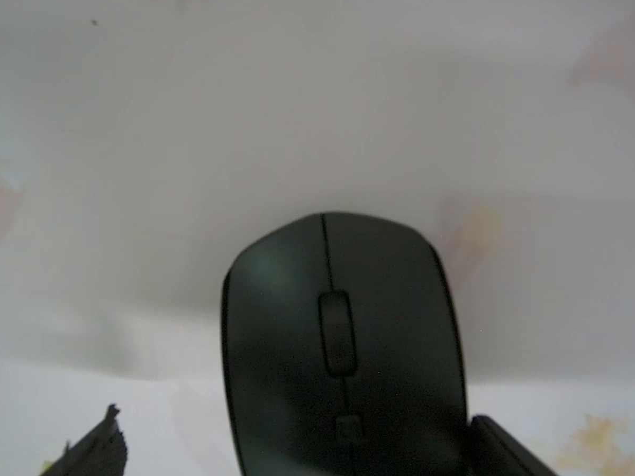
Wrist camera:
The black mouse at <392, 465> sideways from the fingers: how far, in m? right 0.021 m
